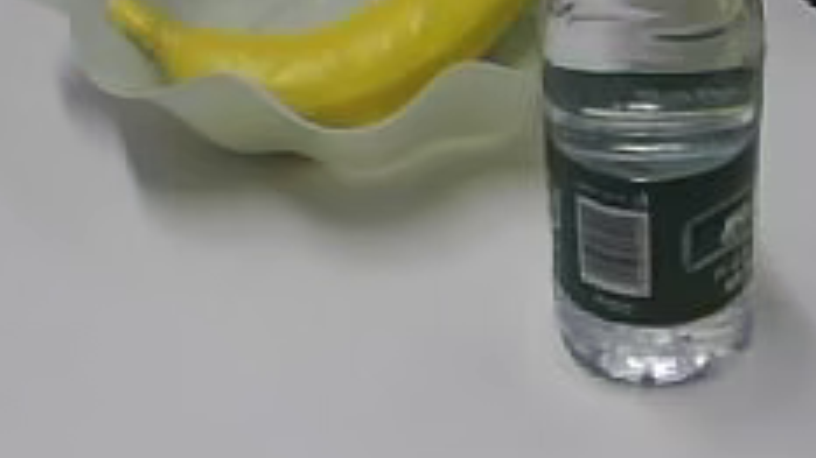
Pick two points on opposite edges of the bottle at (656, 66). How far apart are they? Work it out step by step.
Actual size ~ 5.4 cm
Edge pixels: (544, 66), (761, 66)
Size in pixels = 761 - 544 = 217 px
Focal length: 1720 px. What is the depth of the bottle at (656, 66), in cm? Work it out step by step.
Depth = focal length * actual size / size in pixels = 1720 * 5.4 / 217 = 42.8 cm
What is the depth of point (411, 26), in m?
0.56
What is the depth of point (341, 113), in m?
0.55
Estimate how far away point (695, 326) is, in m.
0.48
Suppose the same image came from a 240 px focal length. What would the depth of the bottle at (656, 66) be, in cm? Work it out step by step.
Depth = focal length * actual size / size in pixels = 240 * 5.4 / 217 = 6.0 cm
